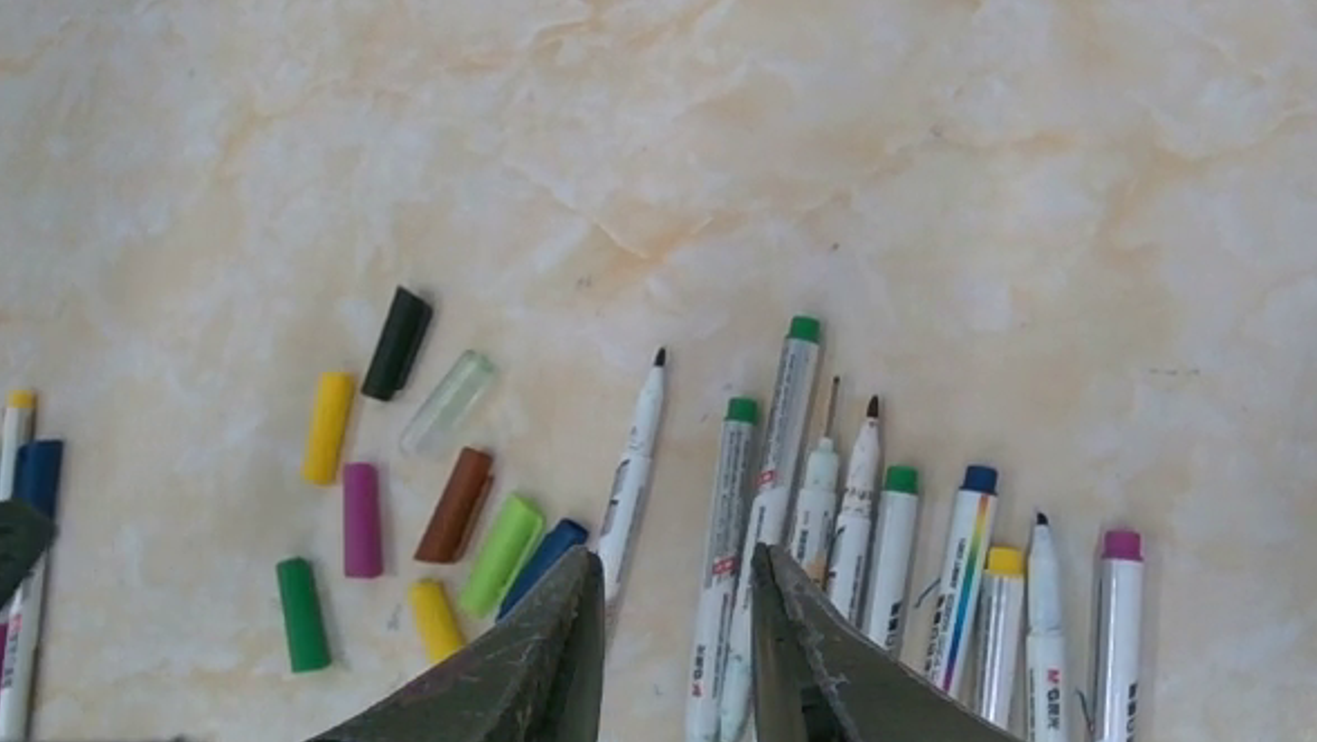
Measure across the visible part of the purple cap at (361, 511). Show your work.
Real size ~ 4.1 cm
Endpoints: (358, 462), (365, 576)
Apparent size = sqrt((365 - 358)**2 + (576 - 462)**2) = 114 px
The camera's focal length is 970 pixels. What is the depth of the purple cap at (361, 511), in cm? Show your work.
Distance = focal length * real size / apparent size = 970 * 4.1 / 114 = 34.9 cm
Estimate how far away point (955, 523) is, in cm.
26.8
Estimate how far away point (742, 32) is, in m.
0.33
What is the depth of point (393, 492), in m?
0.35
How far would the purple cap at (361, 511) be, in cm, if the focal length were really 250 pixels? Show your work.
Distance = focal length * real size / apparent size = 250 * 4.1 / 114 = 9.0 cm
